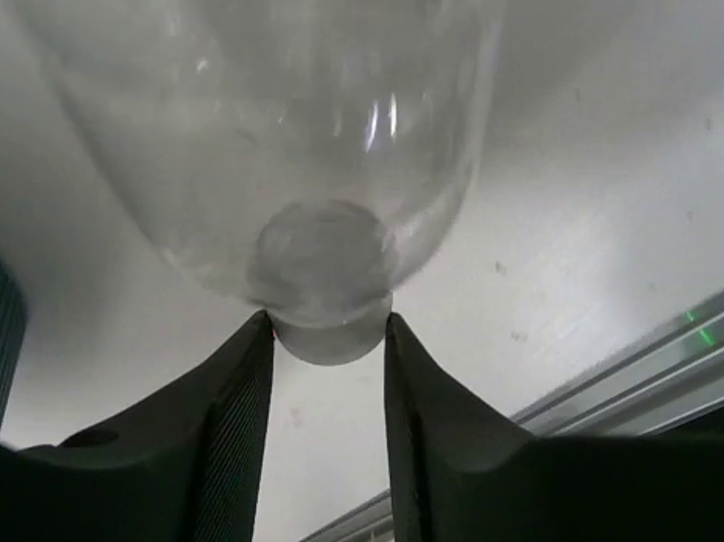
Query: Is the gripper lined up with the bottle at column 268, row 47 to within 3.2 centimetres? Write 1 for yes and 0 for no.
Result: 0
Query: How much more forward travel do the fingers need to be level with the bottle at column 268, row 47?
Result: The gripper's remaining advance to be level with the bottle at column 268, row 47 is 36 millimetres.
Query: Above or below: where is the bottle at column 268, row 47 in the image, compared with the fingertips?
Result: In the image, the bottle at column 268, row 47 is above the fingertips.
